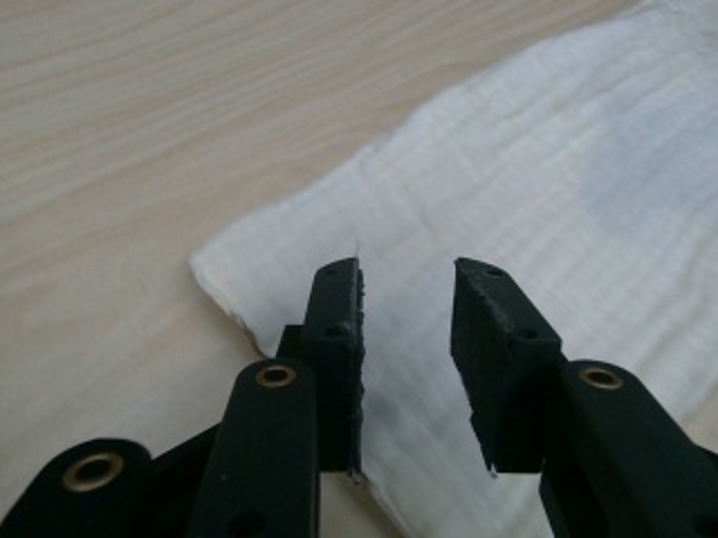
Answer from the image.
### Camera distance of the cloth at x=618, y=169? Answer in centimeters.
Roughly 19.9 cm.

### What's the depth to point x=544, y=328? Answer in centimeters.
Approximately 7.7 cm.

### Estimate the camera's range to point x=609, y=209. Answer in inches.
It's roughly 7.3 in from the lens.

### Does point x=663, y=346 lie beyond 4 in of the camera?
Yes.

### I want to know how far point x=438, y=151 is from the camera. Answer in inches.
Its depth is about 7.7 in.

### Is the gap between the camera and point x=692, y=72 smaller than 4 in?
No.

